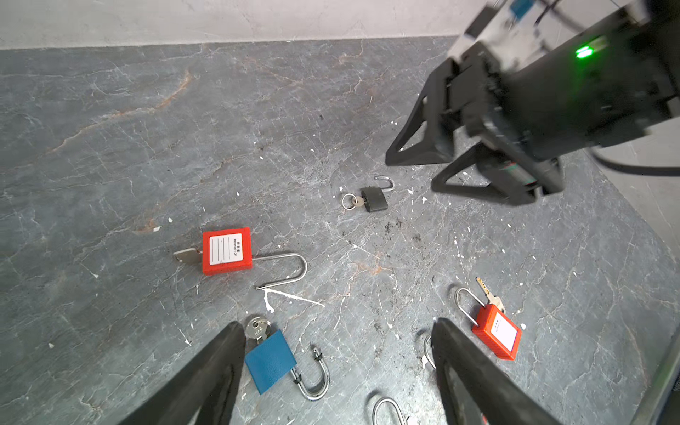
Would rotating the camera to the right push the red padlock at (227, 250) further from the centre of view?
Yes

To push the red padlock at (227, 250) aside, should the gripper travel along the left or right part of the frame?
Left

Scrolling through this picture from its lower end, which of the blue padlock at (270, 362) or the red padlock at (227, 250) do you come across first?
The blue padlock

